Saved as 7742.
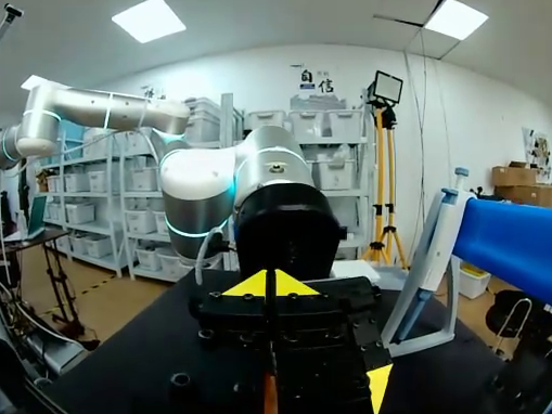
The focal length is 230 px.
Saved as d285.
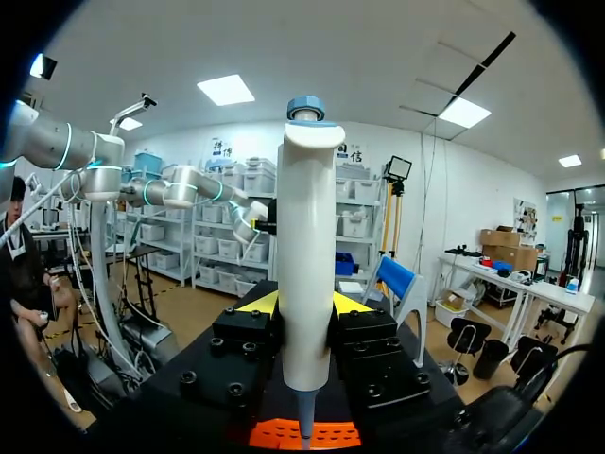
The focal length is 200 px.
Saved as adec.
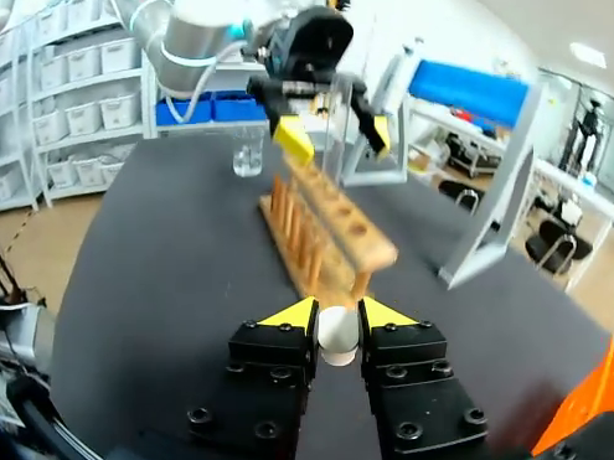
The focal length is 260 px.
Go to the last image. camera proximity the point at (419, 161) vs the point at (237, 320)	point at (237, 320)
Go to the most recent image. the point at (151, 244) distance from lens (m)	0.31
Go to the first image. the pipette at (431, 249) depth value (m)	0.21
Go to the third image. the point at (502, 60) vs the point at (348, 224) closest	point at (348, 224)
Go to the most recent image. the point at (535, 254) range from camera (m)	0.91
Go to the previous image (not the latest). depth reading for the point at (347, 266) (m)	2.10
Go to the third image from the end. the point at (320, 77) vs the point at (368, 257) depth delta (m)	0.50
